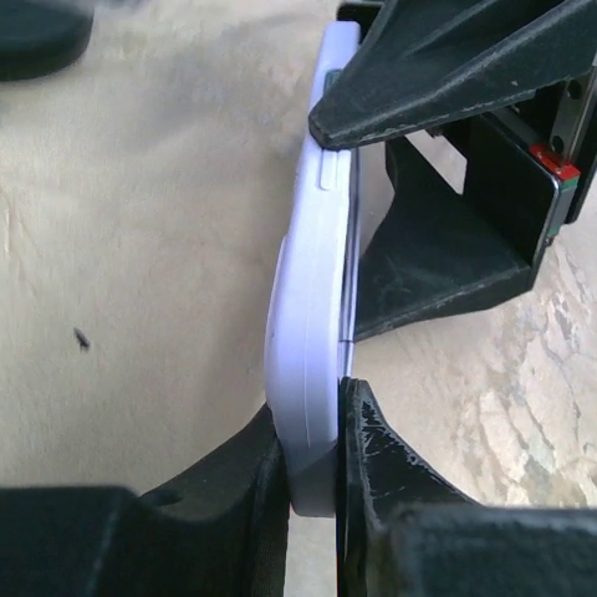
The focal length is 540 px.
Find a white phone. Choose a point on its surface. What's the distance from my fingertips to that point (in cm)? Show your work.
Where the fingertips would meet: pixel (325, 394), depth: about 14.8 cm
White phone: pixel (314, 282), depth: about 10.4 cm
Forward = object depth - fingertip depth = 10.4 - 14.8 = -4.4 cm
Right of the fingertips: about 0.0 cm
Down from the fingertips: about -2.9 cm
Distance = sqrt(forward^2 + right^2 + down^2) = sqrt((-4.4)^2 + 0.0^2 + (-2.9)^2) = 5.3 cm
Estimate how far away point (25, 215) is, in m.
0.172
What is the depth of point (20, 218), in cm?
17.1
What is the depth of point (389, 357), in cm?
23.8
